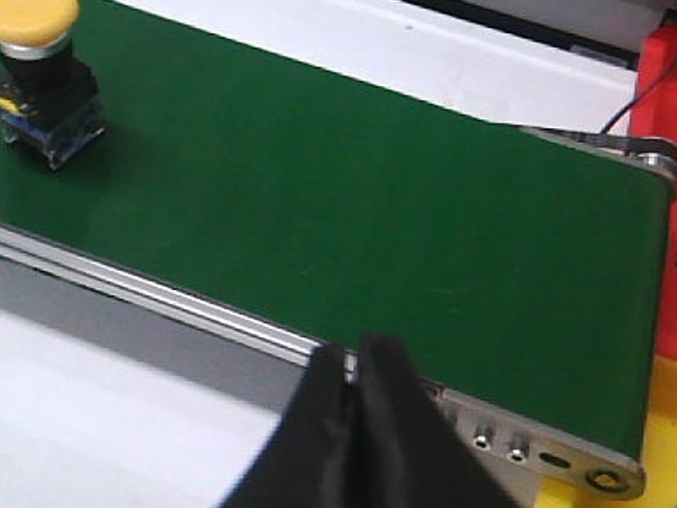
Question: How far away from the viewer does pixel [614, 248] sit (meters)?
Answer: Its depth is about 0.381 meters.

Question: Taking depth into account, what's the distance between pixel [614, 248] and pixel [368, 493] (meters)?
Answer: Close to 0.313 meters.

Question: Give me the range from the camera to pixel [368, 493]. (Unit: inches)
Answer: Looks like 3.6 inches.

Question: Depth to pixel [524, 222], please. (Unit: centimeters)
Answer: Looks like 38.5 centimeters.

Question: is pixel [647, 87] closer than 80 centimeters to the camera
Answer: Yes.

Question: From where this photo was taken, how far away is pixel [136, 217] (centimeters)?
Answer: That's 36.6 centimeters.

